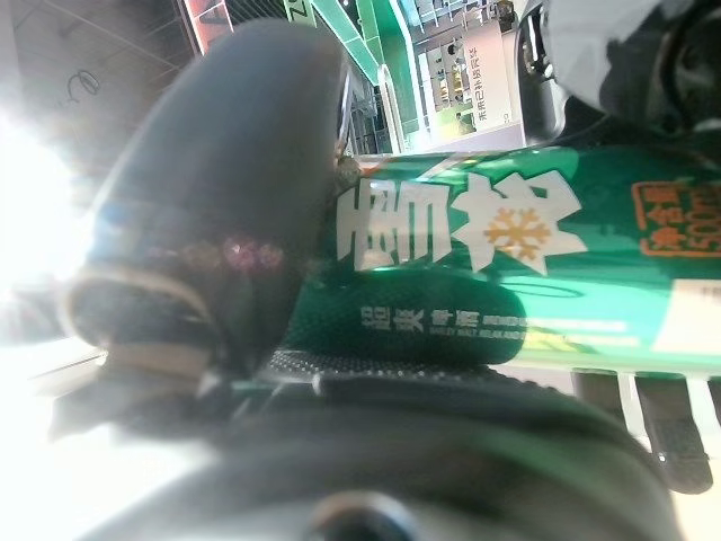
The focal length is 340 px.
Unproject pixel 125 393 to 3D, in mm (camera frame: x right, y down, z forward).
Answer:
(-29, 18, 48)

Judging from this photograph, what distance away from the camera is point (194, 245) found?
0.047 m

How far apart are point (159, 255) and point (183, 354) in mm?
15

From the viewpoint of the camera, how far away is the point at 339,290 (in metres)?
0.062

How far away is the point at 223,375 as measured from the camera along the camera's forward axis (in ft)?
0.163

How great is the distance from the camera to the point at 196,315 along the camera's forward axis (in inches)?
1.87

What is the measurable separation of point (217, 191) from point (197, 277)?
0.013m

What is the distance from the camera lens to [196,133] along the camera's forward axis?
5.0 centimetres

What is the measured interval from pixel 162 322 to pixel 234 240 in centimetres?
1.5

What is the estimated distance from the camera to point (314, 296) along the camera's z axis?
0.063 metres

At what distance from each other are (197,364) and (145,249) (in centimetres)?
1.8

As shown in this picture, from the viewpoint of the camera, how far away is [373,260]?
6.2cm

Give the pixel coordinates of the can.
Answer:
(530, 242)

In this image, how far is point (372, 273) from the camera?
0.203 feet

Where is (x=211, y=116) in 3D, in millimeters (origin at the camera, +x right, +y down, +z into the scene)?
(-18, -23, 51)
